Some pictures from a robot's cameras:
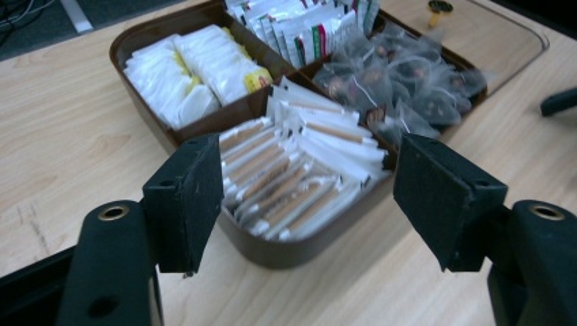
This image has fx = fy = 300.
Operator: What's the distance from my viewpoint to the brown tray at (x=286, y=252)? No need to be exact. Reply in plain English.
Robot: The brown tray at (x=286, y=252) sits about 7 inches away.
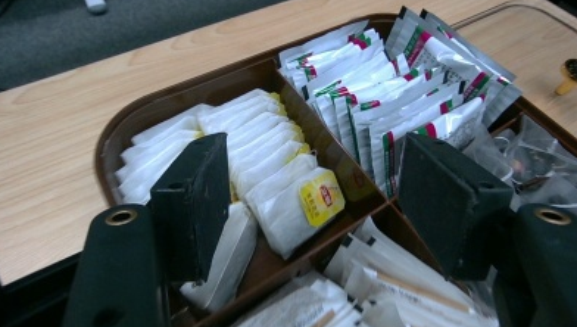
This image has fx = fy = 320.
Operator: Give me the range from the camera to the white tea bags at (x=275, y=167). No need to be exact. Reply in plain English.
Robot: Roughly 8 inches.
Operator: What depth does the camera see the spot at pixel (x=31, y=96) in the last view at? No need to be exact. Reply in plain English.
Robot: About 10 inches.
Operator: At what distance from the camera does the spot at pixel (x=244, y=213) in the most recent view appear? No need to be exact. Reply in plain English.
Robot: Roughly 7 inches from the viewpoint.
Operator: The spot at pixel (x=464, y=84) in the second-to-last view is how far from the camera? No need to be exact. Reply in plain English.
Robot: 10 inches from the camera.
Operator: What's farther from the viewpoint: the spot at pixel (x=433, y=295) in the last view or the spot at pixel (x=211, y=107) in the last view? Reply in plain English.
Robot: The spot at pixel (x=211, y=107) in the last view is deeper.
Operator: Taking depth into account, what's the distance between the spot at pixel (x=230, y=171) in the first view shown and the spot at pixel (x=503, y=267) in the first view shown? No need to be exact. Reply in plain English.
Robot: 6 inches or so.
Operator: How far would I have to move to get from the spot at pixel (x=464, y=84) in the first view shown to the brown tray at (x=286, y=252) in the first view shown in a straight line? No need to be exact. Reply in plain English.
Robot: ~8 inches
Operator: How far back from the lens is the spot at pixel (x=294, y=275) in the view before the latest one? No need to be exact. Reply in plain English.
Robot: 8 inches.
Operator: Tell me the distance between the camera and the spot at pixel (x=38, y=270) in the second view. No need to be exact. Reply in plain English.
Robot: Depth: 8 inches.
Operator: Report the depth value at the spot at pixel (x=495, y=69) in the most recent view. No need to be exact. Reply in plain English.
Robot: It's 8 inches away.
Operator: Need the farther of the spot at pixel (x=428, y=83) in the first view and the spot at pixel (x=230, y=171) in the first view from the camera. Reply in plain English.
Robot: The spot at pixel (x=428, y=83) in the first view is further away.
